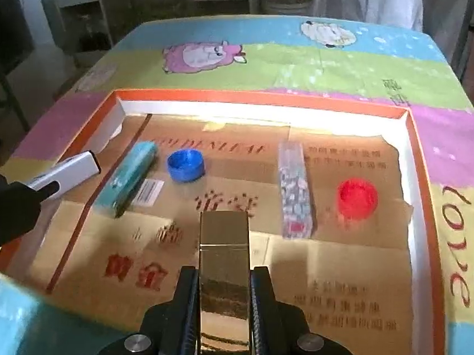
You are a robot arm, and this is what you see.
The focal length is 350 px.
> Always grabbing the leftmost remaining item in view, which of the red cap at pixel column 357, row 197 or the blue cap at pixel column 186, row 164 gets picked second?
the red cap
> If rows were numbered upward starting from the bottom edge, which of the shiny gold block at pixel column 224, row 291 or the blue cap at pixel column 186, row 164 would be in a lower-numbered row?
the shiny gold block
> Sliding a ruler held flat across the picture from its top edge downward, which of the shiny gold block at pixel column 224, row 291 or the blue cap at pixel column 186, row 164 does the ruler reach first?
the blue cap
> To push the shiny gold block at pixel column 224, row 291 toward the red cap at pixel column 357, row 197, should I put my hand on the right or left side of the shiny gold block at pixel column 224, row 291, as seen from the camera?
left
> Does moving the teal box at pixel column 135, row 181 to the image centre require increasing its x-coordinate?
yes
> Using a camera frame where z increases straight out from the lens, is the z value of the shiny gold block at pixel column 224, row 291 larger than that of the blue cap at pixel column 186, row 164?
no
